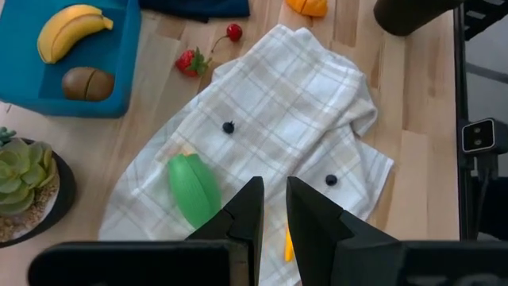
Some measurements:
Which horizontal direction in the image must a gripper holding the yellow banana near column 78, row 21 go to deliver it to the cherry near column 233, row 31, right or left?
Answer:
right
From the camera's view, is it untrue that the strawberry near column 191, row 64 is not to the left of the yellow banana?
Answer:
no
